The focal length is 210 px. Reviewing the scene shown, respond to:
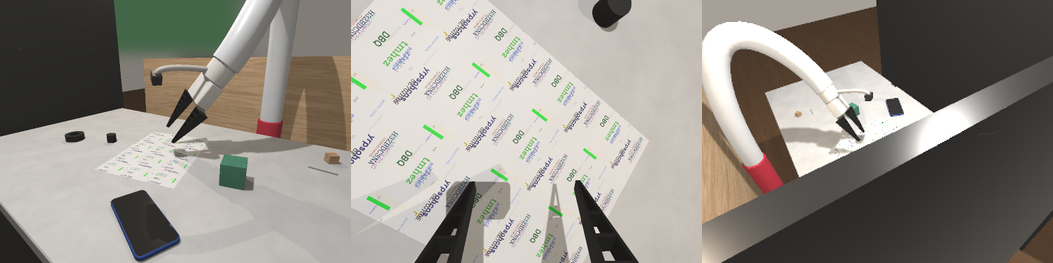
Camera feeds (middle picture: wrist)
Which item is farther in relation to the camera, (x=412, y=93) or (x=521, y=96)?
(x=521, y=96)

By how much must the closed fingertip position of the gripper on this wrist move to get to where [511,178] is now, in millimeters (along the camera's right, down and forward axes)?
(-14, 5, 45)

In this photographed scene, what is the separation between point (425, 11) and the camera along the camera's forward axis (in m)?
0.178

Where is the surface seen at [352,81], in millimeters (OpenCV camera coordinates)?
(-137, -40, 163)

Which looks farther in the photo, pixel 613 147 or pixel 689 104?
pixel 689 104

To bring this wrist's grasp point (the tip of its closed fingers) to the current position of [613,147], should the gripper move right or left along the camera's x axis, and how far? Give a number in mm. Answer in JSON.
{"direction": "right", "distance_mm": 98}

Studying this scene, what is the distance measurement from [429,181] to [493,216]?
6.5 cm

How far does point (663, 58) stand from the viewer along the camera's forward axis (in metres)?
0.254

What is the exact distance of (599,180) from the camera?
0.741 feet

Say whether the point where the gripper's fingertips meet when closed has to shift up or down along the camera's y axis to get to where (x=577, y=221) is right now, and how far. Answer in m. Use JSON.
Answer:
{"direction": "down", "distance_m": 0.054}

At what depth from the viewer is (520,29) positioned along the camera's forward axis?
7.96 inches

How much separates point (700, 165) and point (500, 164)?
0.263m

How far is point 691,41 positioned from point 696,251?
27.1 centimetres

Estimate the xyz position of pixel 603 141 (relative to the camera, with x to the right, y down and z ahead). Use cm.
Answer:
(8.4, 1.1, 22.8)

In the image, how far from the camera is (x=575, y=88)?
0.219 metres

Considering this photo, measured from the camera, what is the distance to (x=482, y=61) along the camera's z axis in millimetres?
192

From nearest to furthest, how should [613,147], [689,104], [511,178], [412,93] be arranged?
[412,93] < [511,178] < [613,147] < [689,104]

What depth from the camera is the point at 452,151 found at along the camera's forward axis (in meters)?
0.183

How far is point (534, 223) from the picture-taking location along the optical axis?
204mm

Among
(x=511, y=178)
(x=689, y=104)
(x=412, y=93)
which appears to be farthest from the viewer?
(x=689, y=104)

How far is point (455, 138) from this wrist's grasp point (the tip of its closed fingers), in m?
0.078

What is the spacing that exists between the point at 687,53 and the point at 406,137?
1.110 feet

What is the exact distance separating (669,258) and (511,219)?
21.0 centimetres

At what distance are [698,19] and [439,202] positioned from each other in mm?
379

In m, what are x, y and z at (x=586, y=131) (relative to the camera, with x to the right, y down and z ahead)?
(0.064, 0.000, 0.222)

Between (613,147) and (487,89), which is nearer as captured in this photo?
(487,89)

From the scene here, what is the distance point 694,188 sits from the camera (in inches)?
10.50
